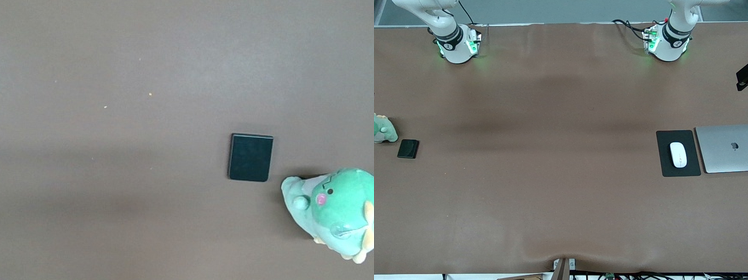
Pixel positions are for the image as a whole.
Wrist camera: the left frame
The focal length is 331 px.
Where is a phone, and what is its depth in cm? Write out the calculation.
Position in the image: (250, 157)
Endpoints: (248, 180), (252, 134)
Apparent size = sqrt((252 - 248)^2 + (180 - 134)^2) = 46 px
Physical size: about 8.3 cm
Depth = focal length * physical size / apparent size = 331 * 8.3 / 46 = 59.7 cm
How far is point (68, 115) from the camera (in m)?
0.594
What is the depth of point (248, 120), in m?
0.584
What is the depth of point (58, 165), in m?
0.613
